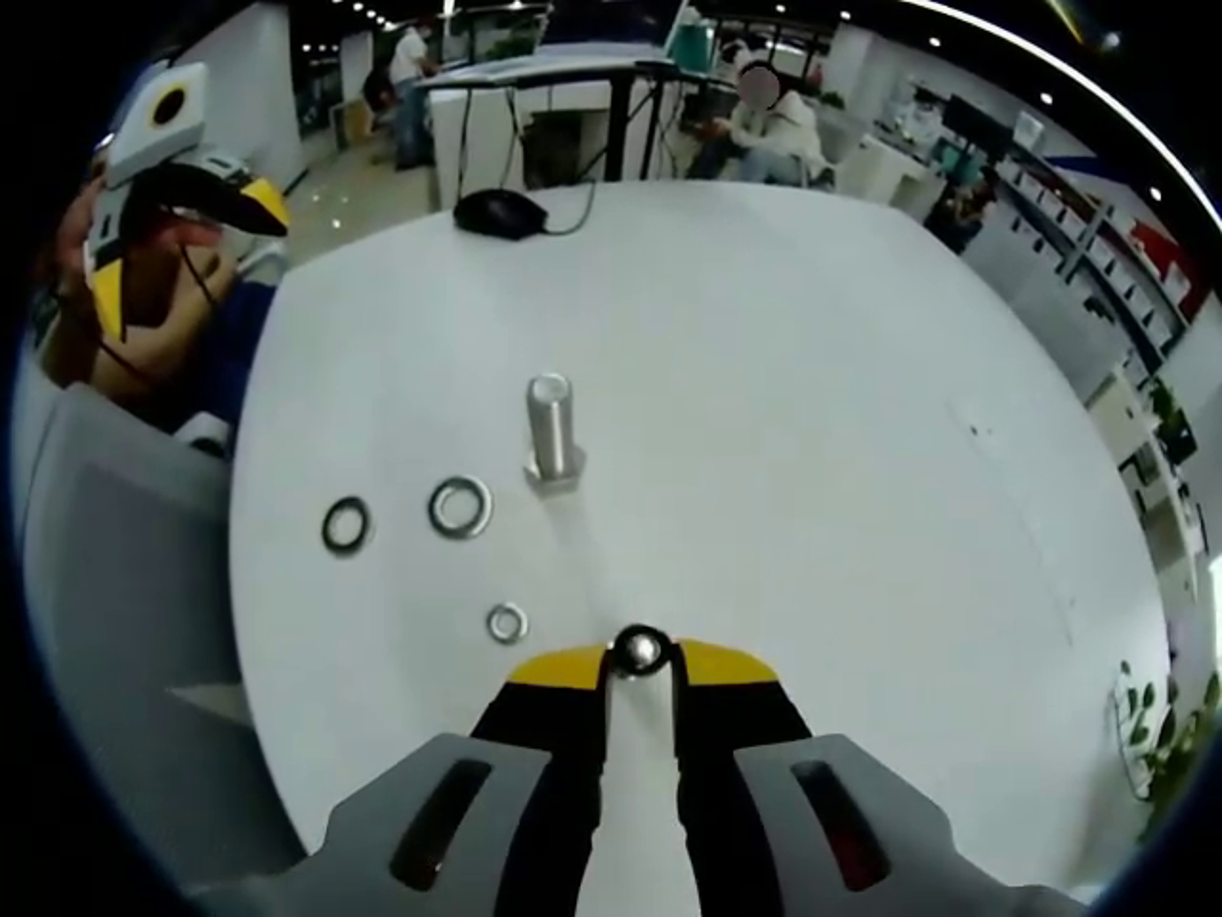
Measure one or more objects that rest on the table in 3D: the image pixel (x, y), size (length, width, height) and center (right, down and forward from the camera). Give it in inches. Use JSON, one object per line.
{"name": "silver metal bolt", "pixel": [554, 463], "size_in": [1.1, 0.7, 2.6], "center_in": [-1.1, -0.3, 7.4]}

